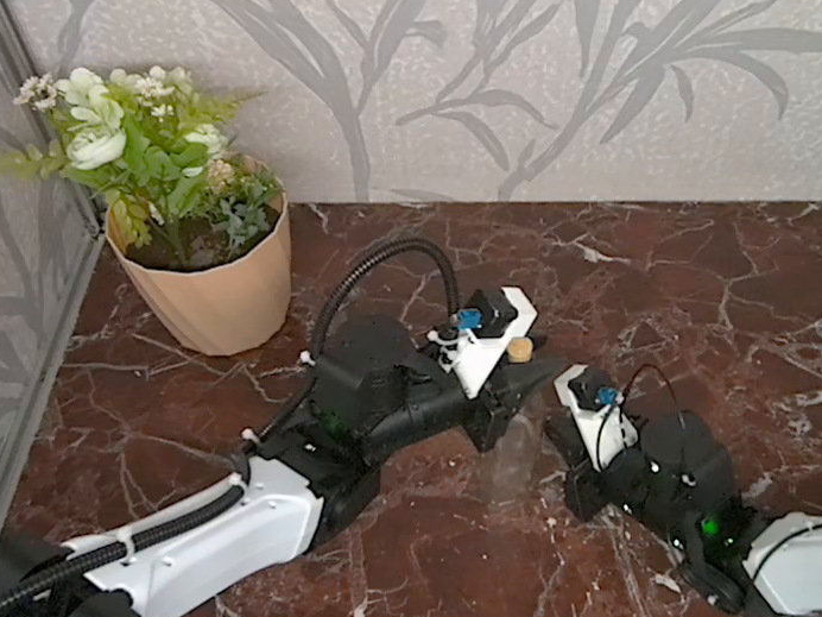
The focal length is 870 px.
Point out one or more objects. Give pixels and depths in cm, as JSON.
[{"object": "potted plant in beige pot", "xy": [197, 226], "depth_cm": 98.5}]
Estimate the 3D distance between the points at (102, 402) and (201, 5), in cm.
48.3
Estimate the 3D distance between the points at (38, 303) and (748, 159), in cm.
97.9
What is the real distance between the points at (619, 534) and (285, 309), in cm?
49.4
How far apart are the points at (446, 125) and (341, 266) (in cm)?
23.5
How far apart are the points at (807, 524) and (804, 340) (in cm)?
48.8
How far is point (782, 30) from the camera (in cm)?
106.5
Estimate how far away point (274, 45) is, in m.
1.07
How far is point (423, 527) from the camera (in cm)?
93.4
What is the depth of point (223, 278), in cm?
93.0
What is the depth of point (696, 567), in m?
0.71
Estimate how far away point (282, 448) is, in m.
0.65
